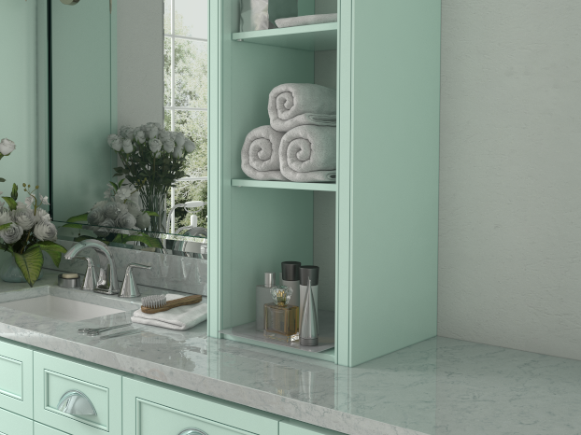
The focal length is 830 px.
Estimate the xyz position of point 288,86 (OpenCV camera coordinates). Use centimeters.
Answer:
(-1, -36, 222)

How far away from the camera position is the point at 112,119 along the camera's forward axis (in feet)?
10.7

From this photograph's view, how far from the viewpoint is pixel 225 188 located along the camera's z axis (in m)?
2.34

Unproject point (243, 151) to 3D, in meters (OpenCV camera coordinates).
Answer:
(-0.13, -0.19, 2.31)

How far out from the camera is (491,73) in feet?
7.43

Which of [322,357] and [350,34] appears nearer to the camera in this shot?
[350,34]

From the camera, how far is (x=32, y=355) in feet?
8.07

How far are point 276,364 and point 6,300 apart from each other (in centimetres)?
139

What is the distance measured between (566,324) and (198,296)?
1.14 meters

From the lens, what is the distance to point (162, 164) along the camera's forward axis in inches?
122

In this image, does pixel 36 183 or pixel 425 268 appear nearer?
pixel 425 268

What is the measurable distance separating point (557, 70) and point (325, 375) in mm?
985

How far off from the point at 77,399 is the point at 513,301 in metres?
1.23

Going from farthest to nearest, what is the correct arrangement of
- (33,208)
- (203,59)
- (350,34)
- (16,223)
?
(33,208) → (16,223) → (203,59) → (350,34)

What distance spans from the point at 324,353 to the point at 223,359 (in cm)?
26

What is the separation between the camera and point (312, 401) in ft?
5.97

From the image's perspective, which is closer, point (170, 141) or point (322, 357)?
point (322, 357)

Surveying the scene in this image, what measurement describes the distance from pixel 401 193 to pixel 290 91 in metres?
0.40

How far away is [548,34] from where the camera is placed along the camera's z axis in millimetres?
2159

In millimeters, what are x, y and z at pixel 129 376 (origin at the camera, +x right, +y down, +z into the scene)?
(-427, 421, 2205)

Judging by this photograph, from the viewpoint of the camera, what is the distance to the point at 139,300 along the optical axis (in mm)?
2913

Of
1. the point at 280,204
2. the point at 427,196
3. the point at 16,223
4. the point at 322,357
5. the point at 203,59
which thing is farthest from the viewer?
the point at 16,223

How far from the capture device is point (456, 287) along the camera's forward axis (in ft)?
7.82
